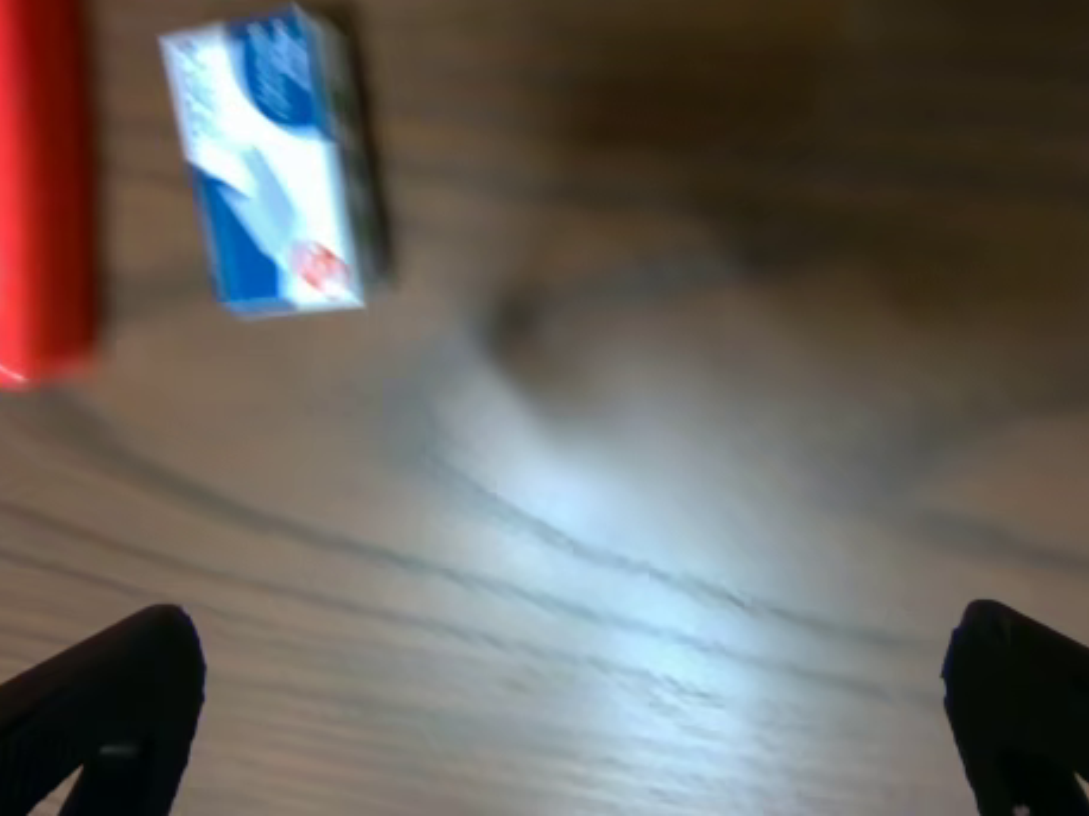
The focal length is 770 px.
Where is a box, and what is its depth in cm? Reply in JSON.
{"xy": [257, 70], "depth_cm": 13.9}
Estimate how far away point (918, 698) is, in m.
0.156
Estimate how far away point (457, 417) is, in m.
0.163
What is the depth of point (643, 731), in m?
0.170
